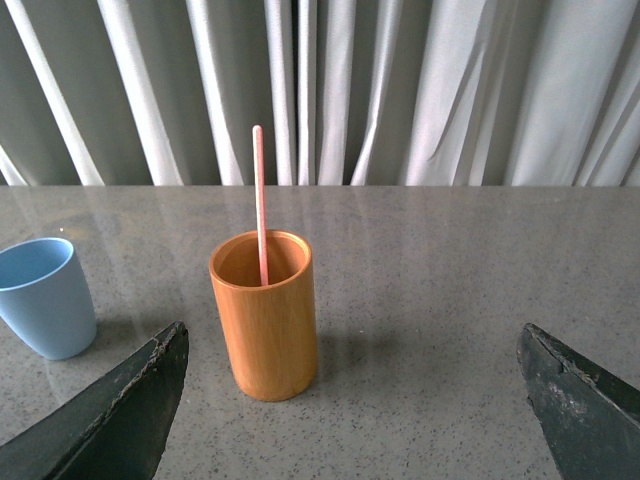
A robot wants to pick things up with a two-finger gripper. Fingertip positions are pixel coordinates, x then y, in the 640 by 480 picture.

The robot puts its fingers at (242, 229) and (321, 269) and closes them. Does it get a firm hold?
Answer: Yes

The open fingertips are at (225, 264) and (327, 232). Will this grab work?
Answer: No

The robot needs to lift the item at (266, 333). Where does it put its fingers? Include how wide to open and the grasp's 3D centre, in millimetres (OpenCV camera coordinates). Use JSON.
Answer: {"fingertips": [[207, 285], [317, 270]], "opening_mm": 90, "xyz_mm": [-46, 28, 327]}

